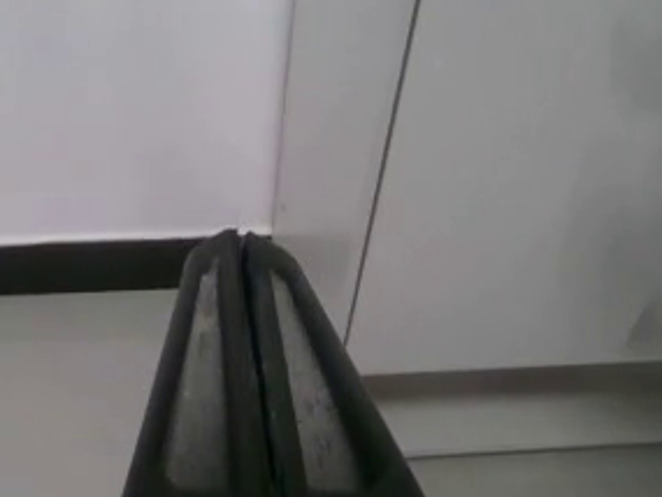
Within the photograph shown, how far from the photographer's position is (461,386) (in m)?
0.674

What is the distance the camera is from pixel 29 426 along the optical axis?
0.594 m

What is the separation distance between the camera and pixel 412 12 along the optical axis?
37.9cm

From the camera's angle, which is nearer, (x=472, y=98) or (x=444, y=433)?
(x=472, y=98)

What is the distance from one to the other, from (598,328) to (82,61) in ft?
1.425

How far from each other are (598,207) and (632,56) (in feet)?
0.331

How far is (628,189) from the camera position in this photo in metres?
0.495

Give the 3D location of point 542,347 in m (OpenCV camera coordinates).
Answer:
(0.147, 0.072, 0.580)

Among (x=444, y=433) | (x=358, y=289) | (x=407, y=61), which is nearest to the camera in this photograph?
(x=407, y=61)

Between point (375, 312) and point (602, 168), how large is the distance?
0.158m

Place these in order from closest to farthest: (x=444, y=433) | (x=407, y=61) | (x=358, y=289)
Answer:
(x=407, y=61) → (x=358, y=289) → (x=444, y=433)

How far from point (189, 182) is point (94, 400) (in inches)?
8.32

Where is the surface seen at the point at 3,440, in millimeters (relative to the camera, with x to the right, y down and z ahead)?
(-271, 159, 580)

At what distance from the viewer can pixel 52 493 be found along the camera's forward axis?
55.8 centimetres

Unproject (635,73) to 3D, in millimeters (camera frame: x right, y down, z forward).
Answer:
(155, -91, 440)

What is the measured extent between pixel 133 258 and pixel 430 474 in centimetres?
32.6

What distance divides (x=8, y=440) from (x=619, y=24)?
51.6 cm

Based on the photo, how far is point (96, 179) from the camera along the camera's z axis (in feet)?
2.108

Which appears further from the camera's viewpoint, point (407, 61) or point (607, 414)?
point (607, 414)

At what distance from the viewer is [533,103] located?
434 mm

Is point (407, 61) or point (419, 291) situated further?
point (419, 291)

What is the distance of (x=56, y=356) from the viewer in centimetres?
64.7

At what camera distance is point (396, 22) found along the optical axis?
38.2cm
